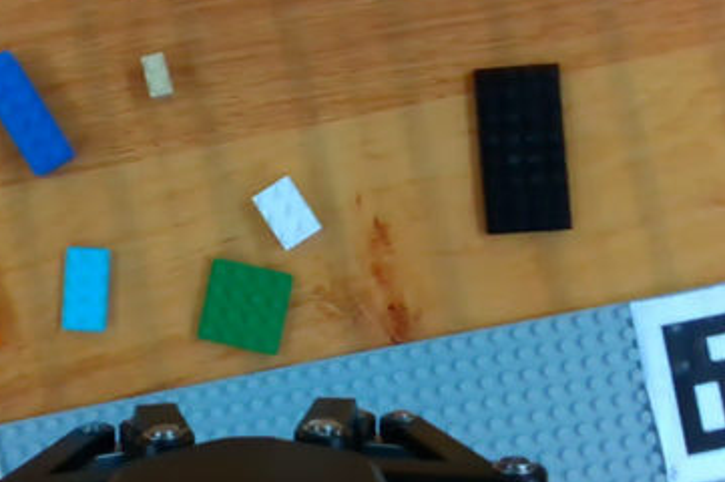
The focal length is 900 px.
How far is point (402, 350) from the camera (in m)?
0.34
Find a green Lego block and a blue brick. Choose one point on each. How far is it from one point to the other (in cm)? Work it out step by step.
Green Lego block: at (250, 290), depth ≈ 34.5 cm
Blue brick: at (13, 97), depth ≈ 34.2 cm
Gap in the image plane ≈ 11.5 cm
Depth gap = 34.5 - 34.2 = 0.3 cm
Straight-line distance = √(gap in the image plane² + depth gap²) = √(11.5² + 0.3²) = 11.5 cm
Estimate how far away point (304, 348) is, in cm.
34.8
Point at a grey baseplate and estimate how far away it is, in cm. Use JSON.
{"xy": [531, 388], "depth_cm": 34.0}
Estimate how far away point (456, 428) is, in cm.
34.2
